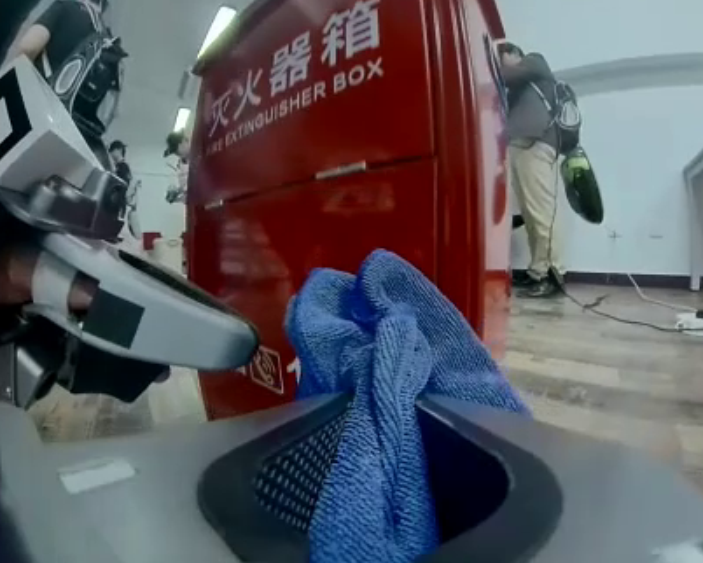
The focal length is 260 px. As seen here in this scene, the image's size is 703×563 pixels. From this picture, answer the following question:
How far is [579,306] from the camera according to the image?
0.844 m

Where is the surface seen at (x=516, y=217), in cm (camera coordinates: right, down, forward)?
(99.4, -38.7, 138.1)

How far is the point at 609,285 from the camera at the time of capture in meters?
1.168

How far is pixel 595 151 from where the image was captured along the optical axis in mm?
1136

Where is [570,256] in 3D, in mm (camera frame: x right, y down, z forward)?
(1421, -156, 1368)

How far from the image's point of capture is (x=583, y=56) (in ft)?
3.100

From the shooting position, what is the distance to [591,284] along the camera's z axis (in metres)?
1.268

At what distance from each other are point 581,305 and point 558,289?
26.7 centimetres

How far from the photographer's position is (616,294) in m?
0.951

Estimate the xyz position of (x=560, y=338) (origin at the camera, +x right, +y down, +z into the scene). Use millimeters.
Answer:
(571, 166, 590)

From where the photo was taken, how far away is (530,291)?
1.189m

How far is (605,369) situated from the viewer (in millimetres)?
388

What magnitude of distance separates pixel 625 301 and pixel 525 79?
3.888 feet

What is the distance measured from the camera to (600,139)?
1090mm
